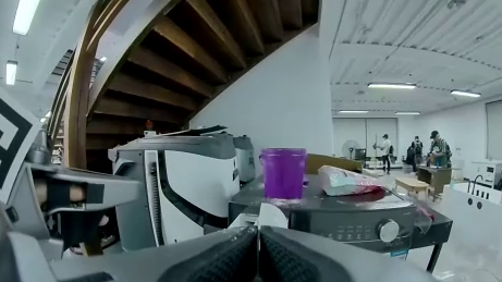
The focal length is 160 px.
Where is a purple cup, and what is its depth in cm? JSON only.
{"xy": [285, 171], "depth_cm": 52.0}
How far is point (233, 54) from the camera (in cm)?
151.3
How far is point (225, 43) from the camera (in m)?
1.302
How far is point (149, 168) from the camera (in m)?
0.659
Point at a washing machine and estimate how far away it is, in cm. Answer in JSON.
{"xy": [349, 216], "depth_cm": 39.8}
